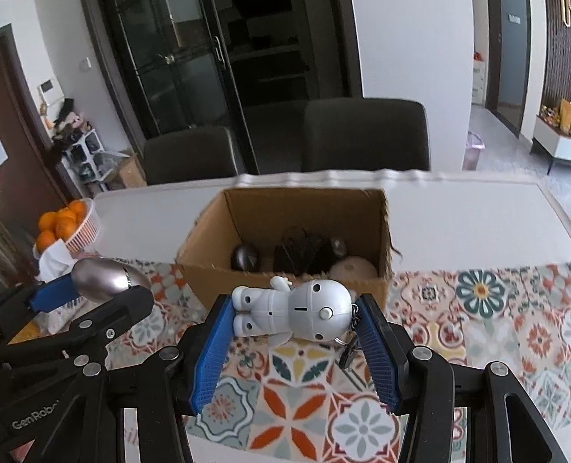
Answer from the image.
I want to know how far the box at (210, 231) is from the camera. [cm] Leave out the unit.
37.6
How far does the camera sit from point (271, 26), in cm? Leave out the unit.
267.0
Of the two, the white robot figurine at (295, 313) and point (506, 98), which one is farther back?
point (506, 98)
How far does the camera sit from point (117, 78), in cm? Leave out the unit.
139.7
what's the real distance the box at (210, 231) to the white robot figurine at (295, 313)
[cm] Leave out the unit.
29.6
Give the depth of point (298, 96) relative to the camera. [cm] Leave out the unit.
312.8
